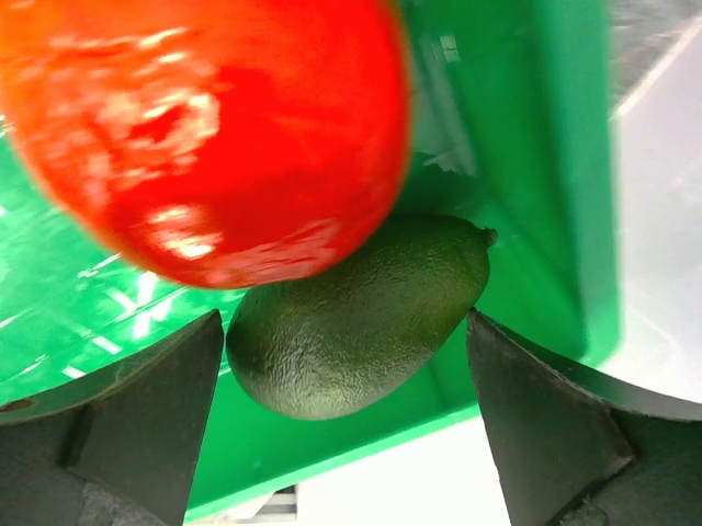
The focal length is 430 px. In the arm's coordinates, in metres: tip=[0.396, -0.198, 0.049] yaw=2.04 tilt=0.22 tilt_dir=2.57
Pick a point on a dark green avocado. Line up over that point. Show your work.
Dark green avocado: pixel (368, 329)
Going straight down, the gripper lands at: (343, 323)
Gap right in the picture ≈ 0.004 m
Gap up in the picture ≈ 0.017 m
Picture right, in the arm's axes = (cos(yaw), sin(yaw)) = (cos(2.04), sin(2.04)) = (-0.452, 0.892)
Picture up, in the arm's axes = (-sin(yaw), cos(yaw)) = (-0.892, -0.452)
Move = gap right * picture right + gap up * picture up = 0.004 * (-0.452, 0.892) + 0.017 * (-0.892, -0.452) = (-0.017, -0.004) m
New position = tip + move = (0.396, -0.198) + (-0.017, -0.004) = (0.379, -0.202) m
Length of the move = sqrt((-0.017)^2 + (-0.004)^2) = 0.017 m
Lined up before the move (within 0.02 m)? 0.017 < 0.02, so yes
